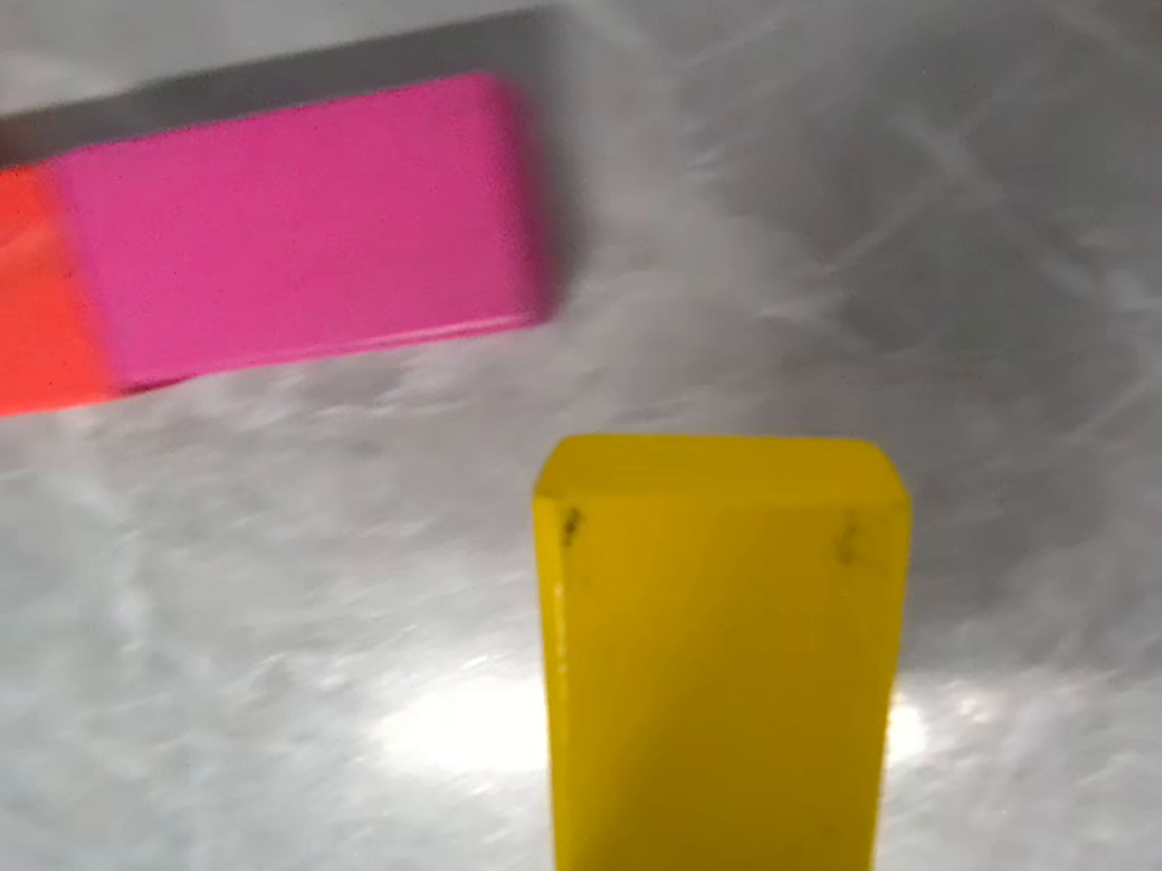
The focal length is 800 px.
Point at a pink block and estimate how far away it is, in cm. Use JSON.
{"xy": [309, 232], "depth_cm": 10.3}
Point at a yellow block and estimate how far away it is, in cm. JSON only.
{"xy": [724, 554], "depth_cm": 6.4}
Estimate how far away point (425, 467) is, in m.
0.124
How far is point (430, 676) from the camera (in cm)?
13.4
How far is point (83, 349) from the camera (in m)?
0.110
